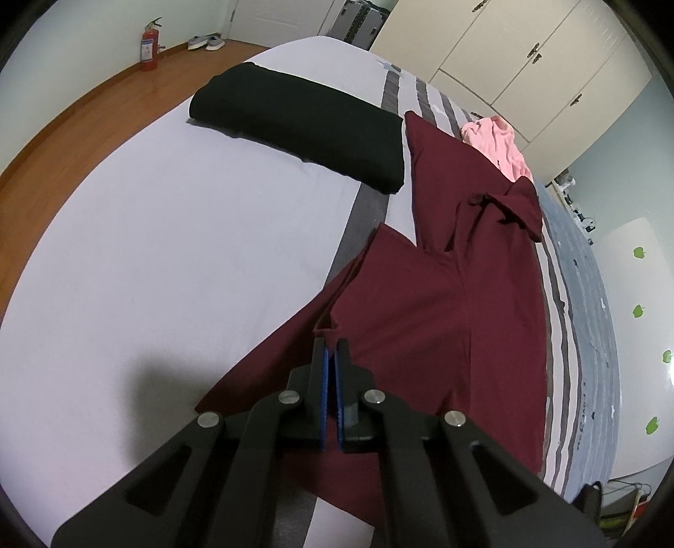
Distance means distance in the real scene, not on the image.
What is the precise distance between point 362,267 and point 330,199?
0.082 metres

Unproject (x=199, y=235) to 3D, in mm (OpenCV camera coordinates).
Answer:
(-104, -33, 187)

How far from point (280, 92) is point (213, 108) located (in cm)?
8.9

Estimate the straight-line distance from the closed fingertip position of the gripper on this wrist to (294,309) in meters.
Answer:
0.066

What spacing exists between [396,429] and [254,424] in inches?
1.54

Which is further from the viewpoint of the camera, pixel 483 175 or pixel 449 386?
pixel 483 175

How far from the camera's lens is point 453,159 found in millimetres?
383

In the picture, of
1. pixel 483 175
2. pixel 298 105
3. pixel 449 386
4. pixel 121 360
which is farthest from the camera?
pixel 483 175

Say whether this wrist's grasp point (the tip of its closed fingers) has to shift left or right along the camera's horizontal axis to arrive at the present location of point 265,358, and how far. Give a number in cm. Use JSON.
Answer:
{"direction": "left", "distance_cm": 4.3}

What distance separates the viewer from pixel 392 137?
29.6 cm

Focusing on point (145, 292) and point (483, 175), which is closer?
point (145, 292)

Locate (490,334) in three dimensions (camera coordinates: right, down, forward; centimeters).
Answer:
(17.9, 6.4, 24.2)

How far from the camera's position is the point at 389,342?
191mm

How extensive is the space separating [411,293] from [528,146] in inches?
71.60

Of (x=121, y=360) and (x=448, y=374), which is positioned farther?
(x=448, y=374)

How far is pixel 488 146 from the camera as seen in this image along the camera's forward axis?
1.619 ft

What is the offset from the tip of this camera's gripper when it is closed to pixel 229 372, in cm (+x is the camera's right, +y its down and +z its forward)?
(-6.5, 2.8, 2.3)

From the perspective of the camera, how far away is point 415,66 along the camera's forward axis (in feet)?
3.292

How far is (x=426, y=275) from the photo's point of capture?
9.35 inches

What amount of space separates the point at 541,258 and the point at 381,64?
2.319 feet

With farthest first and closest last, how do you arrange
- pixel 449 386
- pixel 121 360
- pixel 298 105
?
1. pixel 298 105
2. pixel 449 386
3. pixel 121 360

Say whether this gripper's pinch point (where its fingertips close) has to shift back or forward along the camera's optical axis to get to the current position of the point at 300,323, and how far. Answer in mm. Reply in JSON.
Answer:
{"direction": "forward", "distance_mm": 51}

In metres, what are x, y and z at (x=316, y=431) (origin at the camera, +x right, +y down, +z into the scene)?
(-0.004, 0.044, 0.064)

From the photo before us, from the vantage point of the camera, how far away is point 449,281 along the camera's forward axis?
24.6cm

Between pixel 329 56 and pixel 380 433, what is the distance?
741 mm

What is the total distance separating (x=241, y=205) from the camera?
212 mm

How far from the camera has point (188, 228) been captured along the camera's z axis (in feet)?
0.613
